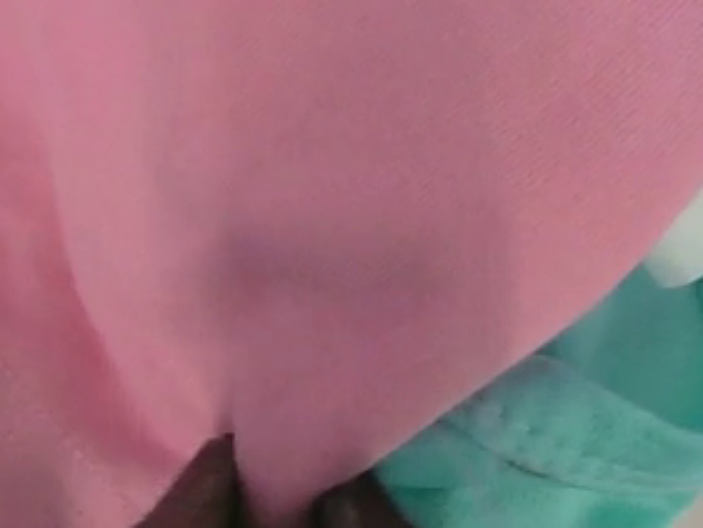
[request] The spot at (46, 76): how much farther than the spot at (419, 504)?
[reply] 2.0 cm, approximately.
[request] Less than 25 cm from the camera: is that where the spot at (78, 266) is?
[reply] yes
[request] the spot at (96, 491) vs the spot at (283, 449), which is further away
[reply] The spot at (96, 491) is the more distant one.
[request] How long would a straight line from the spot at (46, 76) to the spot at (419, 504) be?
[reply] The distance is about 8.8 cm.
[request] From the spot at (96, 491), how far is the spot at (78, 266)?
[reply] Just about 3.8 cm.
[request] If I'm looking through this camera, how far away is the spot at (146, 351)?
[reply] 14.9 cm from the camera.
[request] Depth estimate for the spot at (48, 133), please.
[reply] 15.9 cm, roughly.
